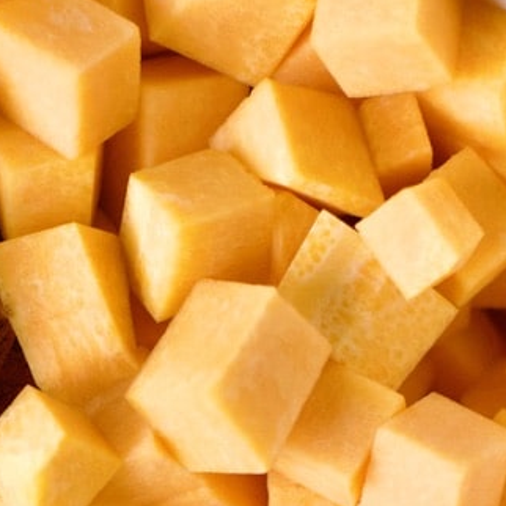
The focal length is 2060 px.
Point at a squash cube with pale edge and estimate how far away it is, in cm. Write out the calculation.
Position in the image: (228, 376)
Edge pixels: (178, 456), (280, 297)
Size in the image = √((280 - 178)² + (456 - 297)²) = 189 px
Physical size ≈ 2.7 cm
Distance from the camera = focal length · physical size / size in the image = 2060 · 2.7 / 189 = 29.4 cm
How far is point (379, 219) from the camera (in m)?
0.30
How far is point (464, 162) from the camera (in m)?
0.30
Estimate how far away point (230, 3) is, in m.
0.30
